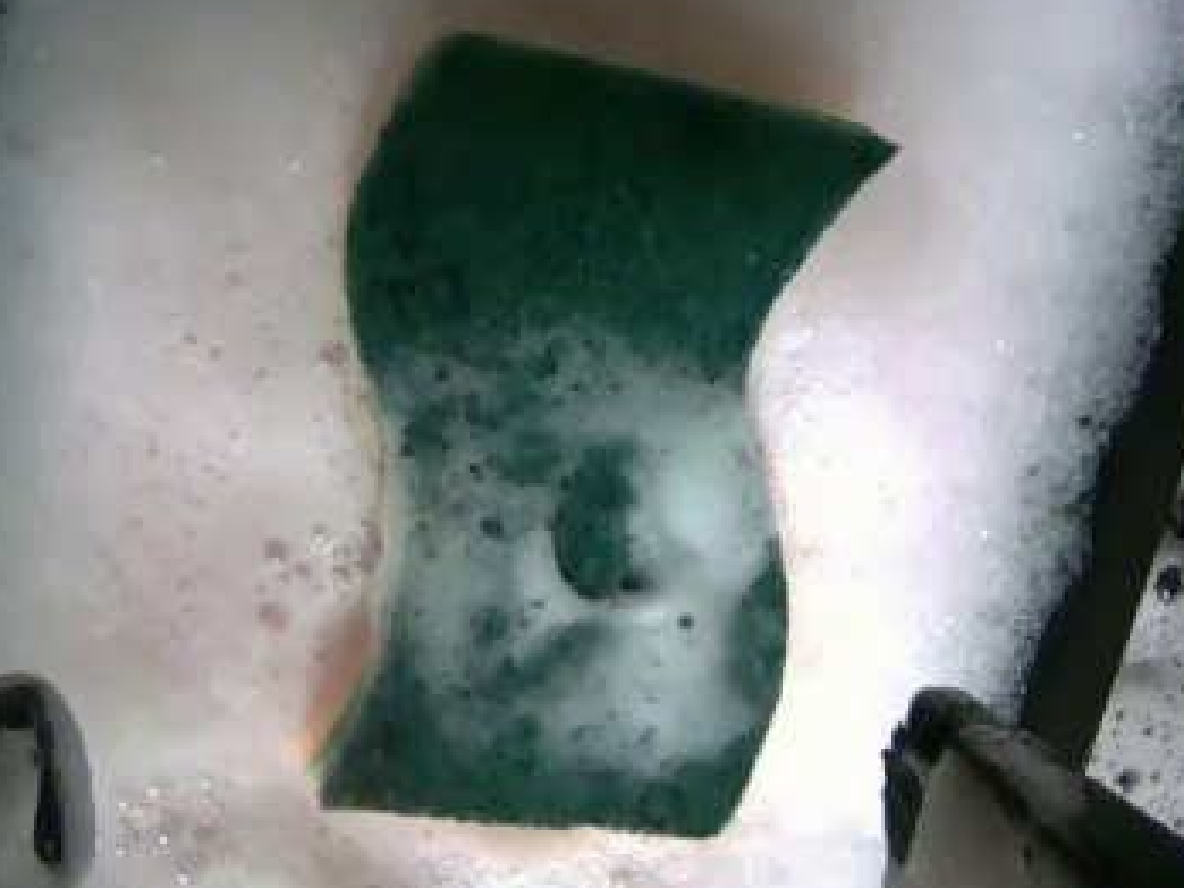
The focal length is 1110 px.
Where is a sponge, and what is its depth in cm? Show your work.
Location: (573, 355)
Opposite edges: (486, 820), (644, 75)
Span in the image = √((644 − 486)² + (820 − 75)²) = 762 px
Actual span ≈ 11.0 cm
Depth = focal length × actual span ÷ span in the image = 1110 × 11.0 ÷ 762 = 16.0 cm
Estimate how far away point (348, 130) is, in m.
0.157
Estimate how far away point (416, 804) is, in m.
0.164
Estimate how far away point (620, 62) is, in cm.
16.1
